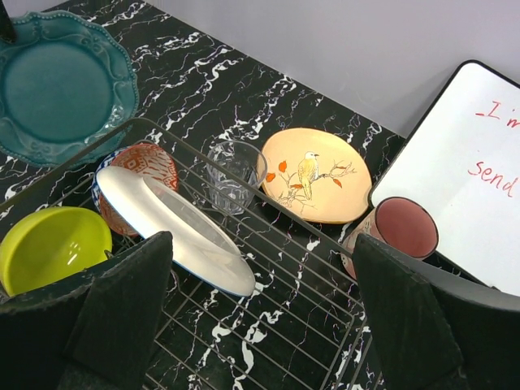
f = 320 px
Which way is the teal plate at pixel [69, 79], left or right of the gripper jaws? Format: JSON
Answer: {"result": "left"}
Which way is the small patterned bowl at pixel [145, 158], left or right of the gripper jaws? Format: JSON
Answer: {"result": "left"}
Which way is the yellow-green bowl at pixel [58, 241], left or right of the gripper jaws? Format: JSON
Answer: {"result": "left"}
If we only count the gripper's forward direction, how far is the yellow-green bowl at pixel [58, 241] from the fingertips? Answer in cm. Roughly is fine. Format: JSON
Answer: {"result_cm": 11}
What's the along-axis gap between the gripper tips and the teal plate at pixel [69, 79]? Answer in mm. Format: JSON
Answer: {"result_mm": 295}
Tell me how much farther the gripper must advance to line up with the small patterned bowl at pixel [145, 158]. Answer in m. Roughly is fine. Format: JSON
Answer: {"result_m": 0.22}
